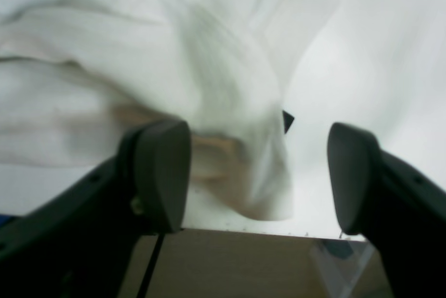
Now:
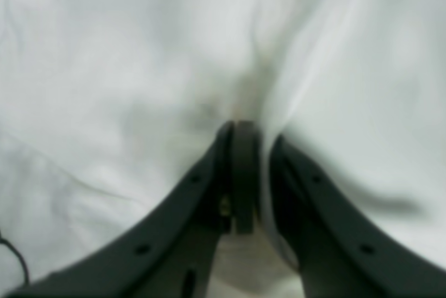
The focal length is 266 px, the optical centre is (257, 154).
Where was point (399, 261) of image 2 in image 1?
on the gripper
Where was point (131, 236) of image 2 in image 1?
on the gripper
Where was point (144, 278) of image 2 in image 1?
on the gripper
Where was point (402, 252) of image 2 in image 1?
on the gripper
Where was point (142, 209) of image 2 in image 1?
out of view
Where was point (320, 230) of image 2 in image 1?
on the gripper
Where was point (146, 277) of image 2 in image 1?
on the gripper
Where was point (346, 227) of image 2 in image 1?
on the gripper
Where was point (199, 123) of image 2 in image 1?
out of view
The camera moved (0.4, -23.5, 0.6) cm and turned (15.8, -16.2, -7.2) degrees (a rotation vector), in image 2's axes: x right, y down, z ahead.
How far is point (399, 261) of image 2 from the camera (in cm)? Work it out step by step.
In image 1: it moves with the camera, so can't triangulate
Depth ≈ 5.5 cm
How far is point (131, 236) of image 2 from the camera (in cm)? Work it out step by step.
In image 1: it moves with the camera, so can't triangulate
Depth ≈ 6.2 cm
